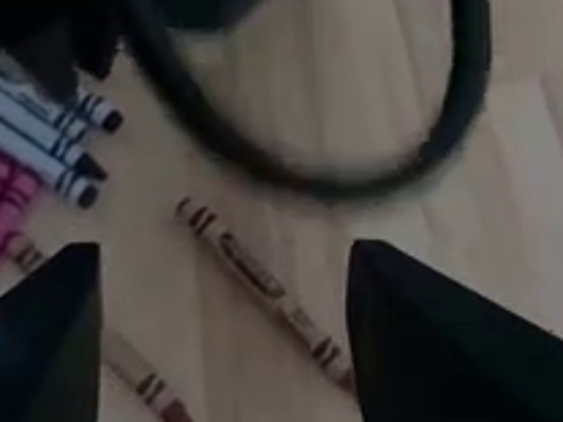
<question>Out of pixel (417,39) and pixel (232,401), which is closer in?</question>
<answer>It's pixel (232,401).</answer>
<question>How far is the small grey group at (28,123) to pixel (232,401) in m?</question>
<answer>Roughly 0.123 metres.</answer>
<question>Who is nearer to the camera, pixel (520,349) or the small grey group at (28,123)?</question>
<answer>That's pixel (520,349).</answer>
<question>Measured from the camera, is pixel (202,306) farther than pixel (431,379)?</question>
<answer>yes</answer>
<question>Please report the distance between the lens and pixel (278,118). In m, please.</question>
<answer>It's about 0.337 metres away.</answer>
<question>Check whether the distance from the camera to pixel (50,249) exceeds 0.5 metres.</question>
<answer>no</answer>
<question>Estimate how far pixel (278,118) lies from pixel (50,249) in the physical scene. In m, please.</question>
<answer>Close to 0.099 metres.</answer>
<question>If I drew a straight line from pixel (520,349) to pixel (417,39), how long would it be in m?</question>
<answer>I'd say 0.293 metres.</answer>
